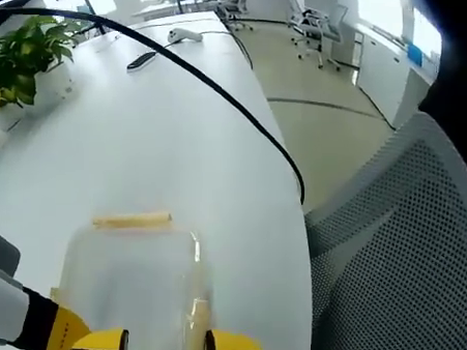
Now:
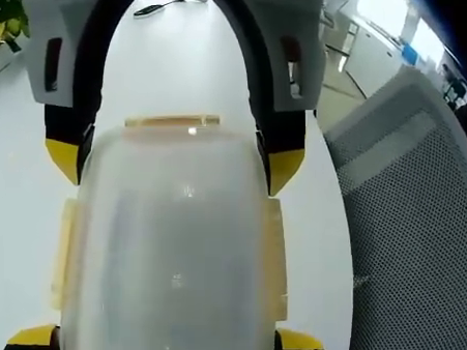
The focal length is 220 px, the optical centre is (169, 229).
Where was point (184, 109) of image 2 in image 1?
[150, 208]
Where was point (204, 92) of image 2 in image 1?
[173, 182]
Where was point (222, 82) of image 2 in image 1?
[194, 164]
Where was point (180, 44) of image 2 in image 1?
[162, 110]
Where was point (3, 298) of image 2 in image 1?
out of view
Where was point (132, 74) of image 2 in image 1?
[110, 158]
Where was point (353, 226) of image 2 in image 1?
[327, 324]
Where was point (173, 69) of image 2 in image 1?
[148, 151]
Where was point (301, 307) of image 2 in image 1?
out of view
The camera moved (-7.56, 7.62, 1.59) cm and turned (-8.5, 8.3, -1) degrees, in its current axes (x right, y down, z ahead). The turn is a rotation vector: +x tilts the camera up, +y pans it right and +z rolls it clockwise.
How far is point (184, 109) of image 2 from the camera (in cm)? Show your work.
Same point in image 1: (150, 208)
Lens distortion: too large to triangulate
Depth ≈ 22.7 cm
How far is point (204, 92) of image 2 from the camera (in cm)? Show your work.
Same point in image 1: (173, 182)
Lens distortion: too large to triangulate
Depth ≈ 23.5 cm
